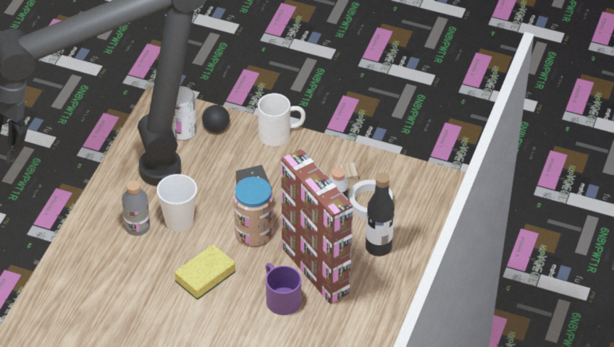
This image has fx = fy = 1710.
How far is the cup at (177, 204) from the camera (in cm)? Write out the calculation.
Physical size ≈ 13.0 cm
Endpoints: (177, 174), (177, 231)
Size in pixels = 231 - 174 = 57 px
Distance from the camera = focal length × physical size / size in pixels = 1710 × 13.0 / 57 = 390.0 cm
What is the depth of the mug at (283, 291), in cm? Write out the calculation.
Physical size ≈ 10.7 cm
Endpoints: (283, 265), (283, 314)
Size in pixels = 314 - 265 = 49 px
Distance from the camera = focal length × physical size / size in pixels = 1710 × 10.7 / 49 = 373.4 cm
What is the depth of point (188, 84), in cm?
530.4
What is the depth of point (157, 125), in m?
3.85
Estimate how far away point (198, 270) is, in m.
3.75
